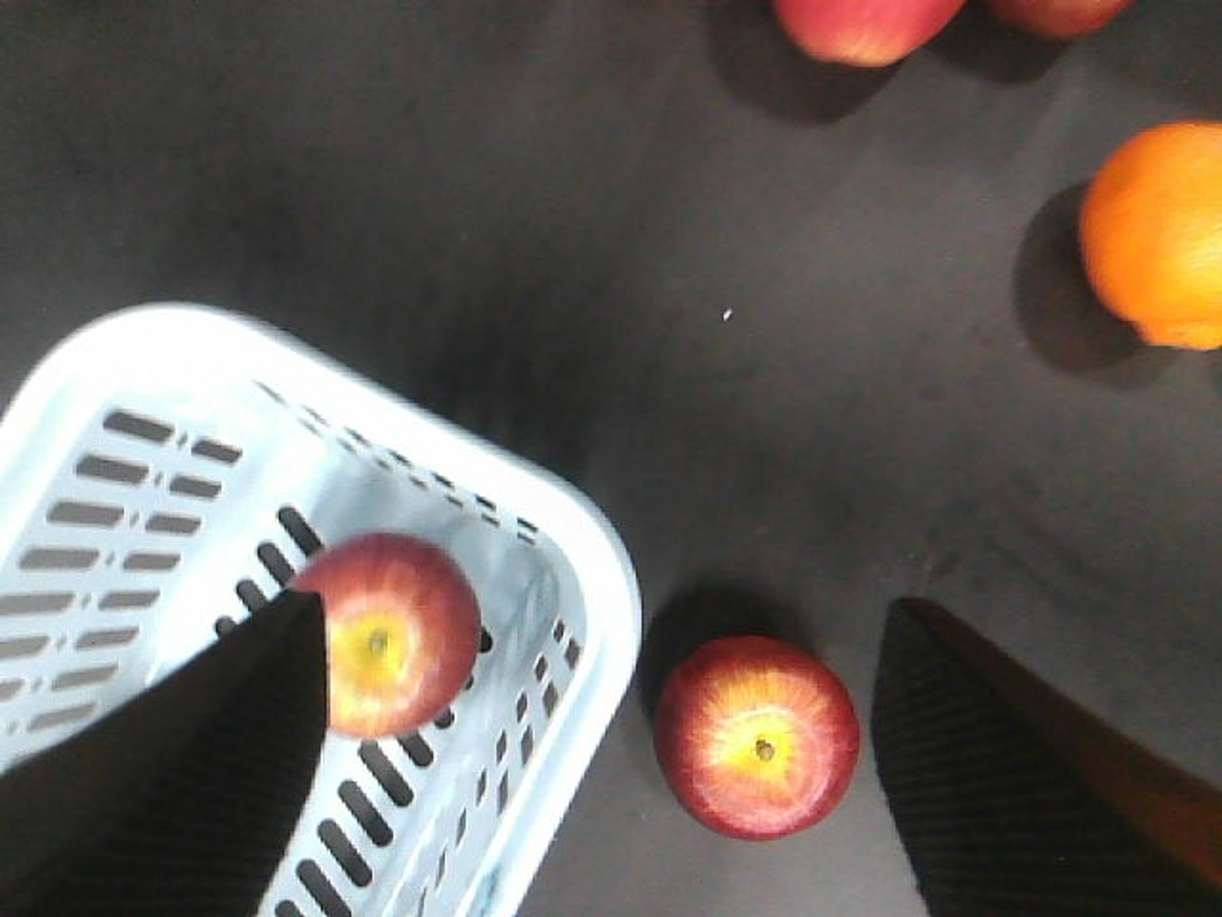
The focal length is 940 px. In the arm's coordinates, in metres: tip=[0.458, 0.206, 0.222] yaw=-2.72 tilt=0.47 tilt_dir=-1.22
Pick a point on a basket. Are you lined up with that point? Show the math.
Basket: at (188, 449)
Where the gripper would land: (582, 582)
Gap right in the picture: about -0.142 m
Gap up in the picture: about 0.041 m
Picture right, in the arm's axes = (cos(yaw), sin(yaw)) = (cos(-2.72), sin(-2.72)) = (-0.912, -0.409)
Picture up, in the arm's axes = (-sin(yaw), cos(yaw)) = (0.409, -0.912)
Move = gap right * picture right + gap up * picture up = -0.142 * (-0.912, -0.409) + 0.041 * (0.409, -0.912) = (0.146, 0.021) m
New position = tip + move = (0.458, 0.206) + (0.146, 0.021) = (0.604, 0.227) m
Length of the move = sqrt(0.146^2 + 0.021^2) = 0.148 m
Lined up (within 0.02 m)? 0.148 >= 0.02, so no
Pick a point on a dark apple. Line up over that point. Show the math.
Dark apple: at (757, 734)
Where the gripper would land: (582, 582)
Gap right in the picture: about 0.069 m
Gap up in the picture: about -0.059 m
Picture right, in the arm's axes = (cos(yaw), sin(yaw)) = (cos(-2.72), sin(-2.72)) = (-0.912, -0.409)
Picture up, in the arm's axes = (-sin(yaw), cos(yaw)) = (0.409, -0.912)
Move = gap right * picture right + gap up * picture up = 0.069 * (-0.912, -0.409) + (-0.059) * (0.409, -0.912) = (-0.087, 0.026) m
New position = tip + move = (0.458, 0.206) + (-0.087, 0.026) = (0.371, 0.232) m
Length of the move = sqrt((-0.087)^2 + 0.026^2) = 0.091 m
Lined up already (within 0.02 m)? 0.091 >= 0.02, so no
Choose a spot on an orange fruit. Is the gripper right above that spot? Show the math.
Orange fruit: at (1152, 211)
Where the gripper would land: (582, 582)
Gap right in the picture: about 0.230 m
Gap up in the picture: about 0.150 m
Picture right, in the arm's axes = (cos(yaw), sin(yaw)) = (cos(-2.72), sin(-2.72)) = (-0.912, -0.409)
Picture up, in the arm's axes = (-sin(yaw), cos(yaw)) = (0.409, -0.912)
Move = gap right * picture right + gap up * picture up = 0.230 * (-0.912, -0.409) + 0.150 * (0.409, -0.912) = (-0.148, -0.231) m
New position = tip + move = (0.458, 0.206) + (-0.148, -0.231) = (0.310, -0.025) m
Length of the move = sqrt((-0.148)^2 + (-0.231)^2) = 0.274 m
Lined up (within 0.02 m)? 0.274 >= 0.02, so no
